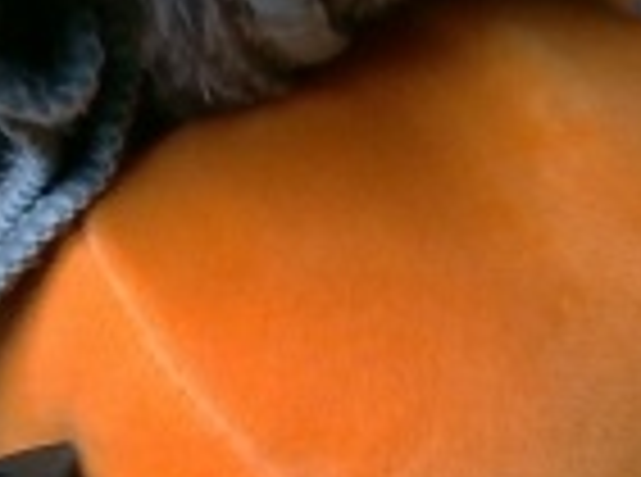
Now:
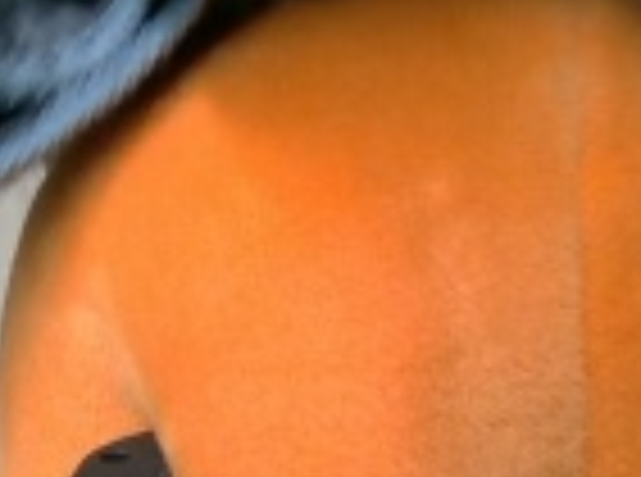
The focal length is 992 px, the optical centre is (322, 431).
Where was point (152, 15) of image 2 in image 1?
moved
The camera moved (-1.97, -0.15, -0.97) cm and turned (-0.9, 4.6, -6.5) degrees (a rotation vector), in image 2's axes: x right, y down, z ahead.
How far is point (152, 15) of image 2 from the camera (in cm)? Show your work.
In image 1: it moved, so can't triangulate
Depth by eye ≈ 10.2 cm
